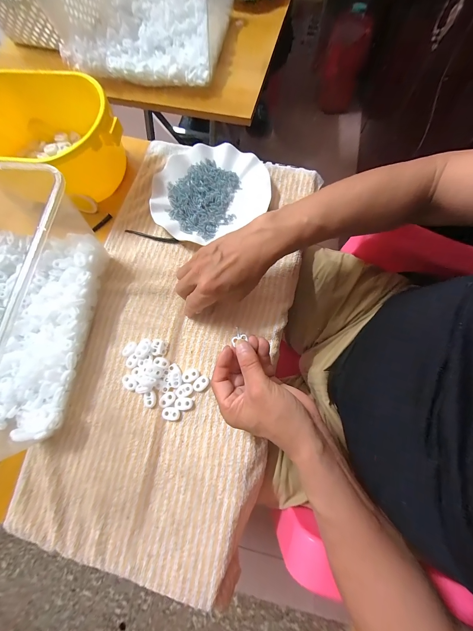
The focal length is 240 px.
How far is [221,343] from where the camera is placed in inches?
13.21

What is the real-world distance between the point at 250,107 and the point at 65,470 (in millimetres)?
662

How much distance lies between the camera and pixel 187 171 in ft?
1.32

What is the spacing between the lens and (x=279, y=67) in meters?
0.97

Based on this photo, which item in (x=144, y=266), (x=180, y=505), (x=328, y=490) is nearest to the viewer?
(x=328, y=490)

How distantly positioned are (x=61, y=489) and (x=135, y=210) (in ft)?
1.31

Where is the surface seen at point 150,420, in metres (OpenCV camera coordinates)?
(-0.111, 0.135, 0.312)

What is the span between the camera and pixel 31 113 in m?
0.40

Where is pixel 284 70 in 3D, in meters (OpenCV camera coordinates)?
(0.196, -0.998, 0.990)

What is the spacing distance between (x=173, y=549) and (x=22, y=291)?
0.38 m

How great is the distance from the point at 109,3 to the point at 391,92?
3.611 ft

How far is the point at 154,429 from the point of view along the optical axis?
0.31 metres

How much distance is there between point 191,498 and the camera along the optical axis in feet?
0.94

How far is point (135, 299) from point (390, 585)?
40.4 cm

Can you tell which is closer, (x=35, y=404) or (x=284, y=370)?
(x=35, y=404)

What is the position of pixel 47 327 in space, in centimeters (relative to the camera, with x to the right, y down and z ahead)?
(-24.7, 1.6, 31.7)

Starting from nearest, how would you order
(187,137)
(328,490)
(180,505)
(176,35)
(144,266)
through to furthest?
(328,490) < (180,505) < (144,266) < (176,35) < (187,137)

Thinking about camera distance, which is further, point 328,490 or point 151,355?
point 151,355

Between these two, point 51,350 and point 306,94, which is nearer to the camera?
point 51,350

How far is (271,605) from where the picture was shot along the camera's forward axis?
25.42 inches

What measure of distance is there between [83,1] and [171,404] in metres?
0.82

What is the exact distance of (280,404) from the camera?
23.7cm

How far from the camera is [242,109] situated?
0.47 metres
